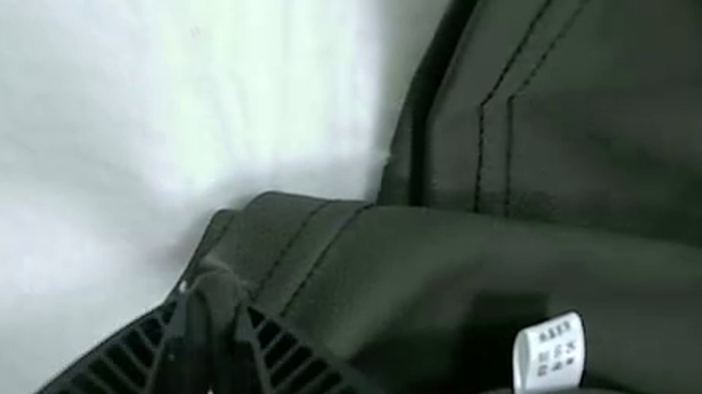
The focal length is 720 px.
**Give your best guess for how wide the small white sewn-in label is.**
15 mm.

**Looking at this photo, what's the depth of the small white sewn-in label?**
147 mm.

